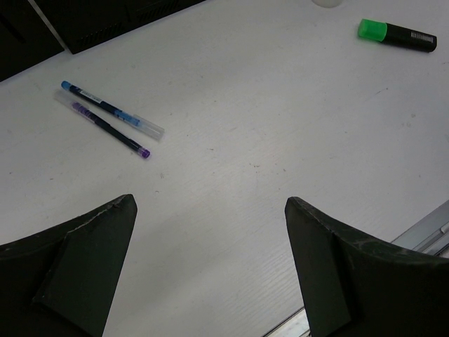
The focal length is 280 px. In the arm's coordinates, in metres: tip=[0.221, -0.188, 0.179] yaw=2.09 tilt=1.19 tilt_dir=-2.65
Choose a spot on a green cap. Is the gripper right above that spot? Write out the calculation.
Green cap: pixel (370, 29)
Where the gripper would land: (204, 230)
Error right in the image ≈ 0.217 m
Error up in the image ≈ 0.264 m
Image right, in the arm's axes = (cos(yaw), sin(yaw)) = (cos(2.09), sin(2.09)) = (-0.496, 0.868)
Image up, in the arm's axes = (-sin(yaw), cos(yaw)) = (-0.868, -0.496)
Move = error right · image right + error up · image up = 0.217 · (-0.496, 0.868) + 0.264 · (-0.868, -0.496) = (-0.337, 0.057) m
New position = tip + move = (0.221, -0.188) + (-0.337, 0.057) = (-0.116, -0.131) m
Length of the move = √((-0.337)² + 0.057²) = 0.342 m
Lined up (within 0.02 m)? 0.342 ≥ 0.02, so no
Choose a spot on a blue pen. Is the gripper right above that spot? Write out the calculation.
Blue pen: pixel (150, 129)
Where the gripper would land: (204, 230)
Error right in the image ≈ -0.068 m
Error up in the image ≈ 0.117 m
Image right, in the arm's axes = (cos(yaw), sin(yaw)) = (cos(2.09), sin(2.09)) = (-0.496, 0.868)
Image up, in the arm's axes = (-sin(yaw), cos(yaw)) = (-0.868, -0.496)
Move = error right · image right + error up · image up = -0.068 · (-0.496, 0.868) + 0.117 · (-0.868, -0.496) = (-0.068, -0.117) m
New position = tip + move = (0.221, -0.188) + (-0.068, -0.117) = (0.153, -0.305) m
Length of the move = √((-0.068)² + (-0.117)²) = 0.135 m
Lined up (within 0.02 m)? 0.135 ≥ 0.02, so no
